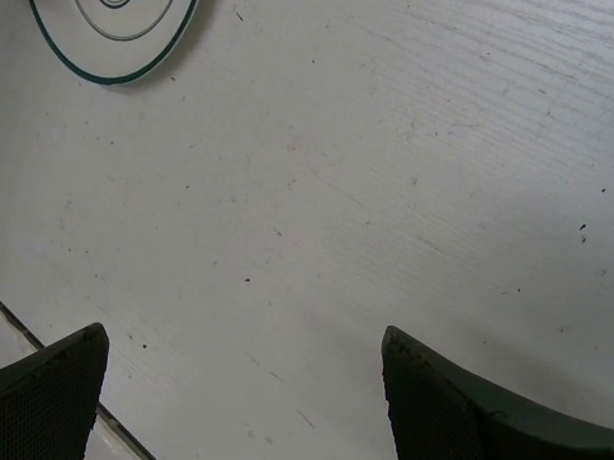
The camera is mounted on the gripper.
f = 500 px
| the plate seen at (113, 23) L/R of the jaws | left |
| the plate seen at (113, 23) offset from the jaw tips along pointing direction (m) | 0.29 |
